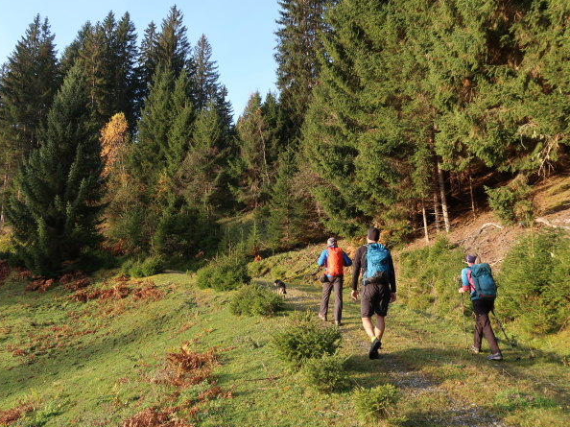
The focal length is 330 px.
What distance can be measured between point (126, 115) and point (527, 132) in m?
52.4

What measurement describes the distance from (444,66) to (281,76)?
30.9 m

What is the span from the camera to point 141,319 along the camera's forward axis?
43.5 ft

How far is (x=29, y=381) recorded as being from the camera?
382 inches

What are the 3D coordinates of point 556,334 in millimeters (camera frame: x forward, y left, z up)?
(7627, -6255, -2795)

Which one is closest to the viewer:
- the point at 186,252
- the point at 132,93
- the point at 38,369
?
the point at 38,369

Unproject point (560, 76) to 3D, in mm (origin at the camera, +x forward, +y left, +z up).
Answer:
(9491, -7852, 3905)

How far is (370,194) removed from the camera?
61.9 feet

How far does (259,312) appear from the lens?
9.19m

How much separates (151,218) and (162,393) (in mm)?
24307

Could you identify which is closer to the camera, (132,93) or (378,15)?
(378,15)

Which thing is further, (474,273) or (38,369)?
(38,369)

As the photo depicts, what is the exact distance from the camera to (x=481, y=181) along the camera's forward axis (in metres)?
17.0

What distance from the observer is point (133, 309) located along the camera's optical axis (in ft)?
48.5

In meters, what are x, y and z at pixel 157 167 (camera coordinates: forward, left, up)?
(38.38, 15.09, 5.45)

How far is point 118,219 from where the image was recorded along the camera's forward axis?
95.3ft

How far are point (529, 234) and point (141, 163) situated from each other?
3869cm

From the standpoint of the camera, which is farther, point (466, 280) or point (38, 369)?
point (38, 369)

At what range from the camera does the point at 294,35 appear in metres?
39.6

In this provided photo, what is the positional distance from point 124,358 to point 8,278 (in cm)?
1881

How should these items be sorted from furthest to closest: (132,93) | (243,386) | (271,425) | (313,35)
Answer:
(132,93)
(313,35)
(243,386)
(271,425)

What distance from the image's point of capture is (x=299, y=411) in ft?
13.7

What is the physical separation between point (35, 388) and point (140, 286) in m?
8.38
